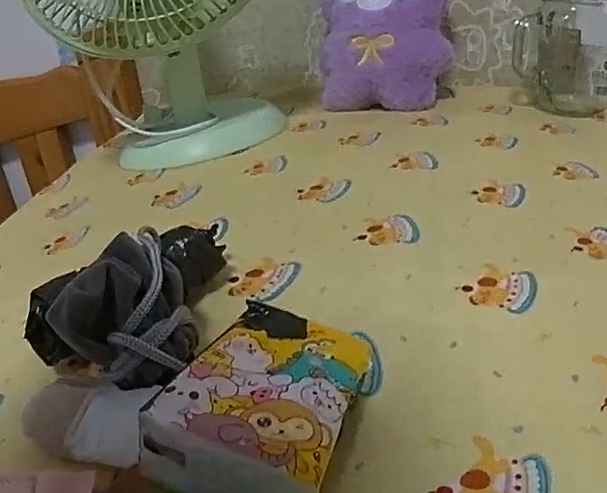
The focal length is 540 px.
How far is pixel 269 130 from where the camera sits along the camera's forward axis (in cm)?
51.4

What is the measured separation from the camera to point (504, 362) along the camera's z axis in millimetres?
194

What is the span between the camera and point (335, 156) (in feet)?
1.424

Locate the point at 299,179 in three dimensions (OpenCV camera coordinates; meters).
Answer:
(-0.003, -0.050, 0.398)

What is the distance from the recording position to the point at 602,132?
0.442 meters

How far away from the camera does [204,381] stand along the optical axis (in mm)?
148

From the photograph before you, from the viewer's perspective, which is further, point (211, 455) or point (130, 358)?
point (130, 358)

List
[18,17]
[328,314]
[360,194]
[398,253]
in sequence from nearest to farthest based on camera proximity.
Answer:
1. [328,314]
2. [398,253]
3. [360,194]
4. [18,17]

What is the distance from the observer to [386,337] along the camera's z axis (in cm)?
21.8

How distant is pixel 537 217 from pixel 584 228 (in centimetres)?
2.9

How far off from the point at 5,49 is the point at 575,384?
86.2cm

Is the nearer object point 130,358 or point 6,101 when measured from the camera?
point 130,358

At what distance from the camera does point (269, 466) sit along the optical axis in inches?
4.92

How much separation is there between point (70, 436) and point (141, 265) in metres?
0.070

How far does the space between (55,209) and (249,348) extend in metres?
0.353

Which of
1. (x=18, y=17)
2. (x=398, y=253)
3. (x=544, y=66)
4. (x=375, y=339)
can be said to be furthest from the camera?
(x=18, y=17)

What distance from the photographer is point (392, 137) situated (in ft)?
1.508

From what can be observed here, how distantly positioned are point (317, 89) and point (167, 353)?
1.648 ft

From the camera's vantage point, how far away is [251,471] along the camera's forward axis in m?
0.125

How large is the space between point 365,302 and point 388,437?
8.2 centimetres

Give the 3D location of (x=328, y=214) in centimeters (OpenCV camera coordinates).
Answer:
(1.5, -2.0, 33.3)

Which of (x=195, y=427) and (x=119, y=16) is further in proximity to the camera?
(x=119, y=16)

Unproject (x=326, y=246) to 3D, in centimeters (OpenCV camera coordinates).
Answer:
(1.2, 0.0, 29.6)
